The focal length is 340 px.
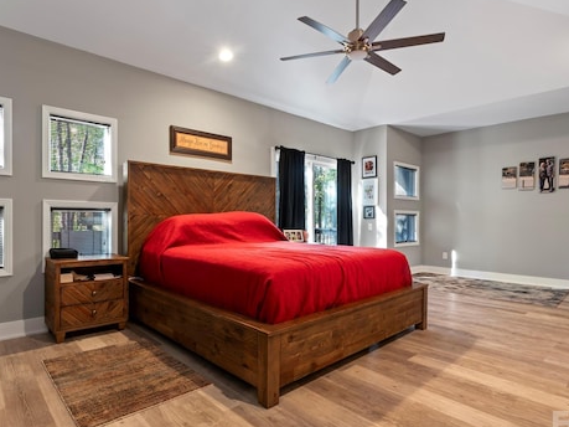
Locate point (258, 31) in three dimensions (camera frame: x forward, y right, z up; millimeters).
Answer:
(3874, -291, 2023)

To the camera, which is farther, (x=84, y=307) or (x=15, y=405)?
(x=84, y=307)

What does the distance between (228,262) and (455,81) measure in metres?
4.16

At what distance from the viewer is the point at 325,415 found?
6.16 ft

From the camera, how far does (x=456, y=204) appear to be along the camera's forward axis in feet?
21.6

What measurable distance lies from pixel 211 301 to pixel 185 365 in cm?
50

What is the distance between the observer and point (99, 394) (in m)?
2.08

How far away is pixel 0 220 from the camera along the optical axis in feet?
10.1

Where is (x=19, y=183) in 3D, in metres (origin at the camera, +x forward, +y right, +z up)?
(3.15, -2.43, 0.28)

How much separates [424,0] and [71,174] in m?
4.08

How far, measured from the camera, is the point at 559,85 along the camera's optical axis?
4.40 meters

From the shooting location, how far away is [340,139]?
21.3 ft

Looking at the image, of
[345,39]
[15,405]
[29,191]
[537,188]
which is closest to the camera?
[15,405]

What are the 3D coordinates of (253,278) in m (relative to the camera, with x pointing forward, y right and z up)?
(2.25, -0.20, -0.43)

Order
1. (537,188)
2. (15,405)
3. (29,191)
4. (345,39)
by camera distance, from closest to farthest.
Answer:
(15,405), (345,39), (29,191), (537,188)

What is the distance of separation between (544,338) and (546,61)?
3.18 m

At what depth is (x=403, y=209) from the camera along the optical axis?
6.66 m

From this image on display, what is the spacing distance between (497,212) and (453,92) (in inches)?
95.4

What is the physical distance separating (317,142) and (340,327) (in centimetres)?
417

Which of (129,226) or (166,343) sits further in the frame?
(129,226)

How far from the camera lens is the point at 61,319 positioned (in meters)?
2.92

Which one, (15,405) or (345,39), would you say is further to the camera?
(345,39)

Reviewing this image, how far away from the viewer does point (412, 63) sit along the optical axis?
459cm
